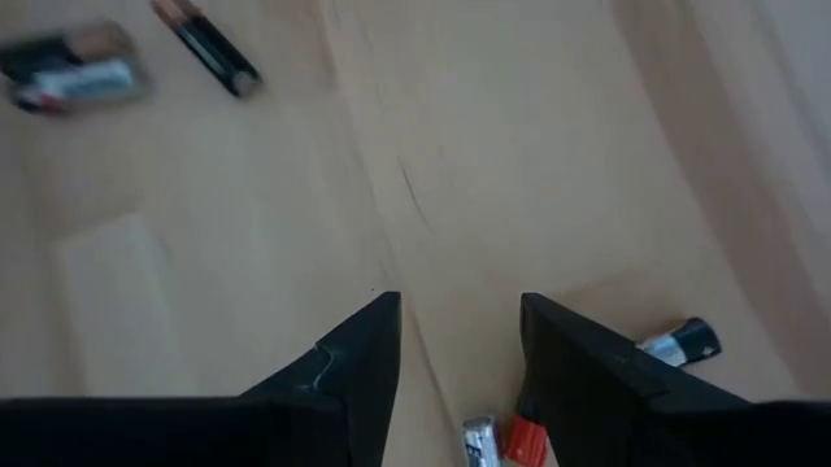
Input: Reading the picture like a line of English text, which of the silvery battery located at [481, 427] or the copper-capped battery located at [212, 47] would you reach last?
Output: the silvery battery
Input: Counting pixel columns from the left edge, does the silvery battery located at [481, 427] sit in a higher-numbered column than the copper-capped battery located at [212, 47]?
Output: yes
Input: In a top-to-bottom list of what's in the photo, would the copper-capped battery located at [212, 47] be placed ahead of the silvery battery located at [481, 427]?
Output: yes
